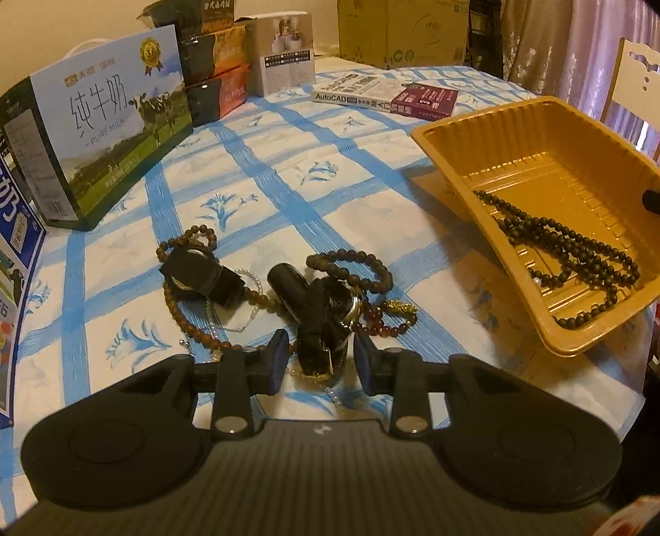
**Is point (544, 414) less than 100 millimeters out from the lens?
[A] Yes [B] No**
A

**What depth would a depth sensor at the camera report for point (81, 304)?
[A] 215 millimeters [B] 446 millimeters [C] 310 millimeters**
A

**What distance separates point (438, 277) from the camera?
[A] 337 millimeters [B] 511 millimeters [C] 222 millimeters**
C

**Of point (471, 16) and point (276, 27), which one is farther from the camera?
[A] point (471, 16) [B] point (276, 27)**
A

